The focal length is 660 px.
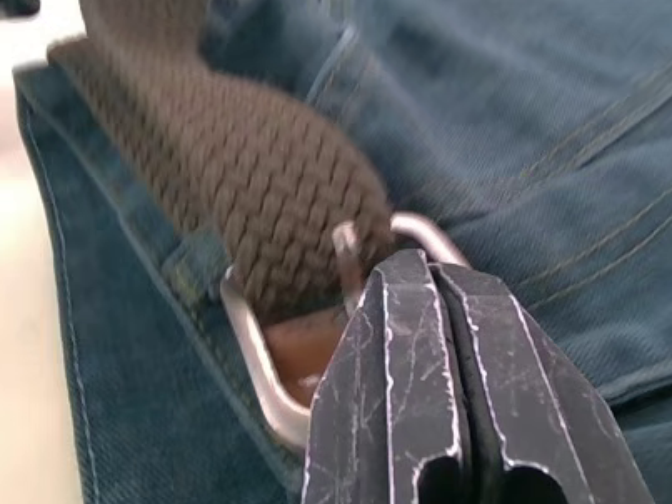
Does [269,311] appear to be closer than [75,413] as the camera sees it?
Yes

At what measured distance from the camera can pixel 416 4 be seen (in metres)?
0.22

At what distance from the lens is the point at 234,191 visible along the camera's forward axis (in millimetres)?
115

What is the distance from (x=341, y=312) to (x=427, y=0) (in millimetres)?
148

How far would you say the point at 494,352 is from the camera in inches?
2.72

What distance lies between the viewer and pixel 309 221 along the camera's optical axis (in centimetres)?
11.1

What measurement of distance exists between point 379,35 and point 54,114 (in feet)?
0.34

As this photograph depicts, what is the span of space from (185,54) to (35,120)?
0.197 ft

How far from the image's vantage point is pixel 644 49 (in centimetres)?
18.7

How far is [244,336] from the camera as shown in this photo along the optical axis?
0.11 meters

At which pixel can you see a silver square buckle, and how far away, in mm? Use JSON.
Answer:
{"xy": [289, 337], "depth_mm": 112}

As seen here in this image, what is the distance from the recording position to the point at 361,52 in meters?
0.19

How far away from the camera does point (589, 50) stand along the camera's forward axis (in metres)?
0.19

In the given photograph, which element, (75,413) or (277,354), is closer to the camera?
(277,354)

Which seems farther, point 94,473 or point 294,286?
point 94,473

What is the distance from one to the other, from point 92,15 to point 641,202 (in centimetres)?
13.6

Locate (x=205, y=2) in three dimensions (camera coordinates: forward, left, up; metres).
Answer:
(0.156, 0.031, 0.060)

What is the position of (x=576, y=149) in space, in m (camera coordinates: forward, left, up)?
(0.167, -0.063, 0.027)
